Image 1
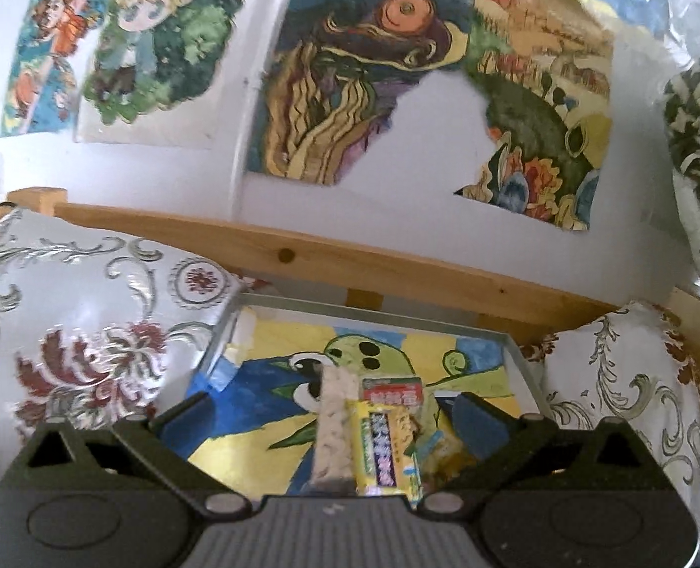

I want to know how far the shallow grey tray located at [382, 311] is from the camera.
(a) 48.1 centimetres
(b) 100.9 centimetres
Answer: a
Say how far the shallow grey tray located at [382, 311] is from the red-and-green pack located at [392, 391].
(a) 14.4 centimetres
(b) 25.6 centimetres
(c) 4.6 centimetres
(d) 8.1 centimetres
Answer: a
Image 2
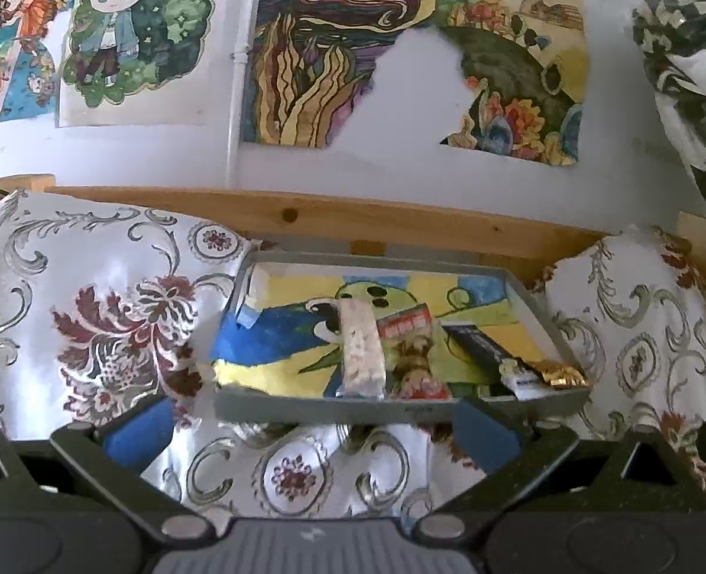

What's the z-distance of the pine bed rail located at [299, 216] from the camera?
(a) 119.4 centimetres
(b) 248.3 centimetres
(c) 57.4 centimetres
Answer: c
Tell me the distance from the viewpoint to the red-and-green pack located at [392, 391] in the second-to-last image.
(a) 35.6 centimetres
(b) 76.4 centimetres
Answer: a
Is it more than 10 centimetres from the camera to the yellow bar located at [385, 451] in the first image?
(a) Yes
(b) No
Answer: a
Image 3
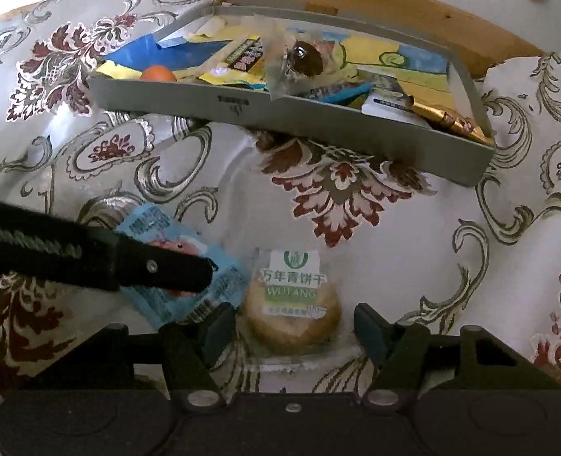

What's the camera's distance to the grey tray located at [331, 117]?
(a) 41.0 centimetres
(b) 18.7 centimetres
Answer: b
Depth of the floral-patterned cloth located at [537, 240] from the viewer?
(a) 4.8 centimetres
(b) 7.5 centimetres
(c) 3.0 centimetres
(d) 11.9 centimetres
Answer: d
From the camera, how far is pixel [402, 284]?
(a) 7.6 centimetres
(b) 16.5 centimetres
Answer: b
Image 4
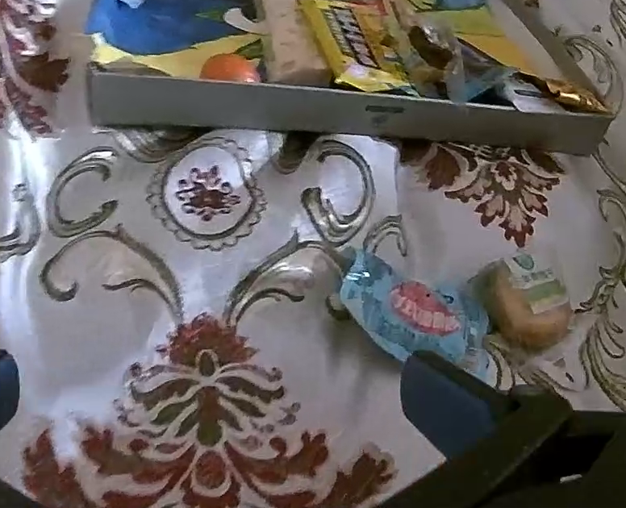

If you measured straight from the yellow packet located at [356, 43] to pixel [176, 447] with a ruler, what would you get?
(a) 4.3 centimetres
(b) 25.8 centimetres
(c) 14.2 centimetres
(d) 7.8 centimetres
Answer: b
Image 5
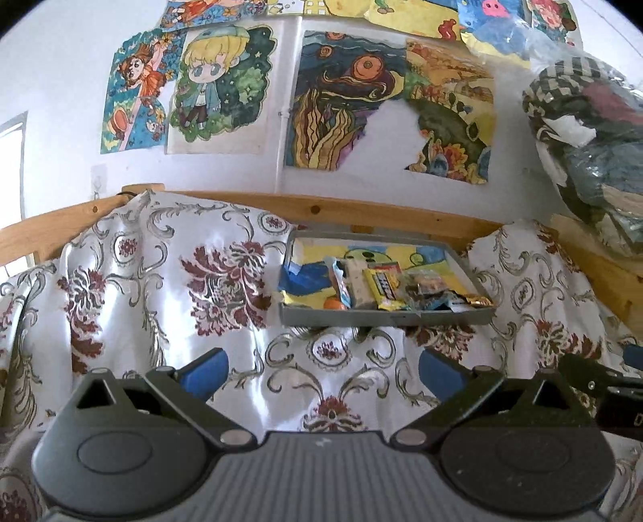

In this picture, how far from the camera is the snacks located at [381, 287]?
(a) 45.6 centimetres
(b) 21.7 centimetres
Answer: a
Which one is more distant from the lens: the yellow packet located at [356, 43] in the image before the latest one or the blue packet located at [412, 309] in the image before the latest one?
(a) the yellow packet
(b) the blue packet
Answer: a
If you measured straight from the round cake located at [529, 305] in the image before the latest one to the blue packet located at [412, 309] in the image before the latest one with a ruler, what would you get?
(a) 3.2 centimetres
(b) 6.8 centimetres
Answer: b
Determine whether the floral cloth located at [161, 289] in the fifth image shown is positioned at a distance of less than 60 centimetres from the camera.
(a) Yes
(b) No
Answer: a
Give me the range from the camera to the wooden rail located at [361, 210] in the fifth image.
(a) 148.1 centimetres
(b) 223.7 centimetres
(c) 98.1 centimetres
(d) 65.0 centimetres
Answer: d
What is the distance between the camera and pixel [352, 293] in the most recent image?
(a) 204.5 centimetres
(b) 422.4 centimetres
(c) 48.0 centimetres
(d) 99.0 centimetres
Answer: c
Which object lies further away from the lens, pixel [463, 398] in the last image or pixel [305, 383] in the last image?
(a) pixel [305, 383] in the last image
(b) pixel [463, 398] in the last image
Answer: a
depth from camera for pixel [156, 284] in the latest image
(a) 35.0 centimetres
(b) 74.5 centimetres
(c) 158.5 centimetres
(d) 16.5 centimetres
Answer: a
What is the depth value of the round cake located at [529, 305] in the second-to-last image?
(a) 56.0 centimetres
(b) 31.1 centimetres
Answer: b
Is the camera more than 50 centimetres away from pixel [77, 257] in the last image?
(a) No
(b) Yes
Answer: a
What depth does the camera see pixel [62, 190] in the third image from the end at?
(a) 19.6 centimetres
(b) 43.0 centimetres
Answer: a
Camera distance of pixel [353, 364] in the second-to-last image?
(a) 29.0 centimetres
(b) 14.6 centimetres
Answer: a
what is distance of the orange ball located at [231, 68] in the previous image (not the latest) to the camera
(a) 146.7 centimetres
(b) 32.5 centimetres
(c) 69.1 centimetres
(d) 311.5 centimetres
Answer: b
